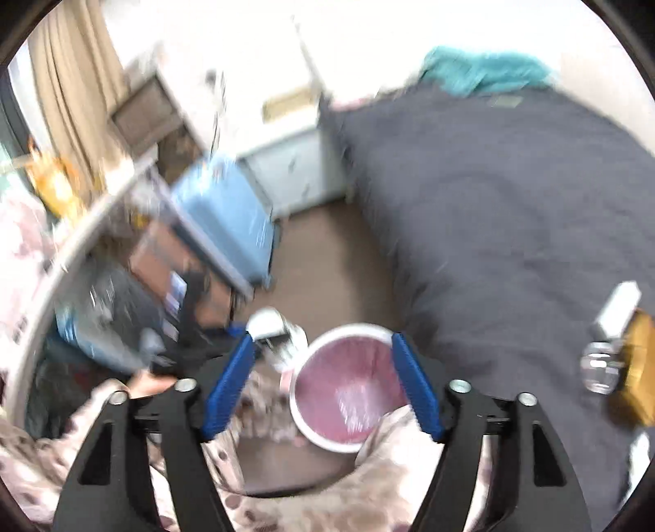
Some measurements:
(1) How far is the point at (449, 151) from the point at (365, 237)? I need it in cm.
Solution: 60.7 centimetres
(2) Find the depth of the point at (520, 266). I need it in cm.
Solution: 29.3 centimetres
(3) Could you estimate how far the point at (200, 90) is from the camera? I need it in cm.
Solution: 93.5 centimetres
(4) What's the range from the camera to the point at (365, 237)? I need it in cm.
Solution: 110.5 centimetres
(5) Need to know the nearer one: the point at (314, 293) or the point at (478, 186).
Solution: The point at (478, 186)
(6) Which object lies further away from the lens, the point at (449, 151) or the point at (446, 249)?
Solution: The point at (449, 151)
(7) The point at (446, 249) to the point at (314, 293), how far? I need it in cm.
Solution: 69.9 centimetres
